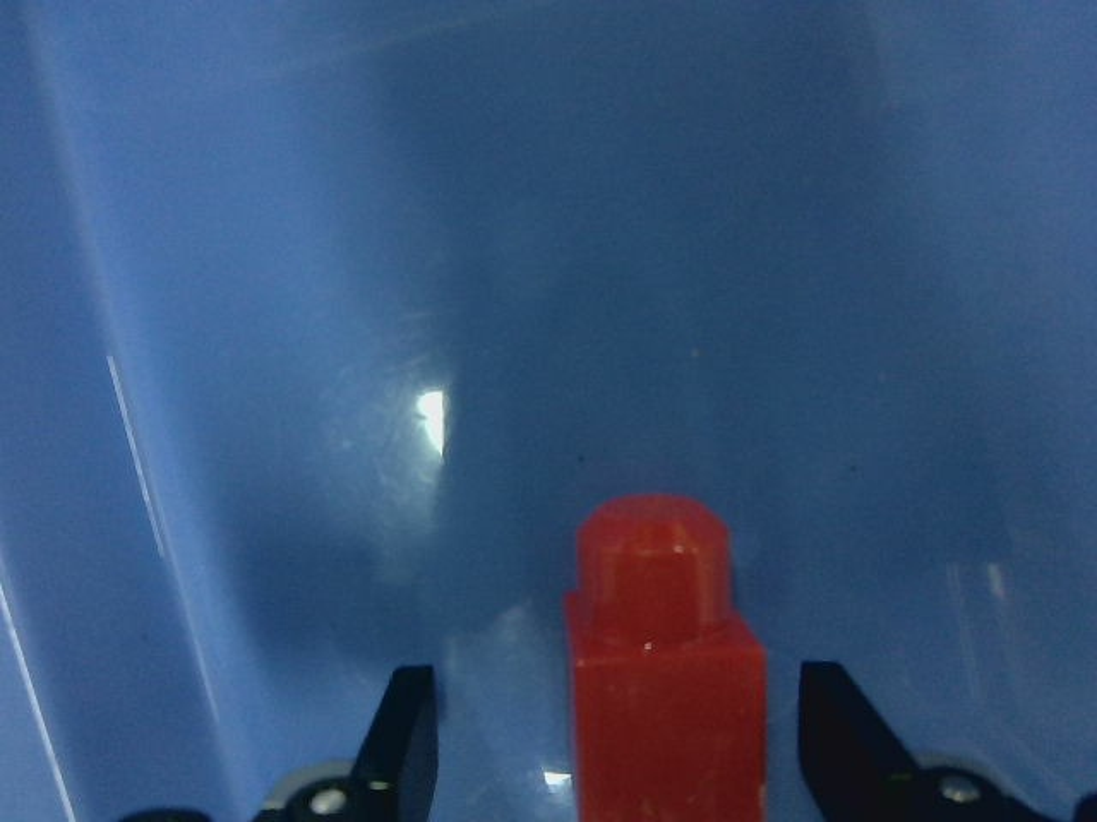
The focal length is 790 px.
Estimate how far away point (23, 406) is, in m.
0.128
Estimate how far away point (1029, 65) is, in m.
0.146
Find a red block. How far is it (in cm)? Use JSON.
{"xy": [669, 667], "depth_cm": 12.9}
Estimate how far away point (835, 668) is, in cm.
14.7
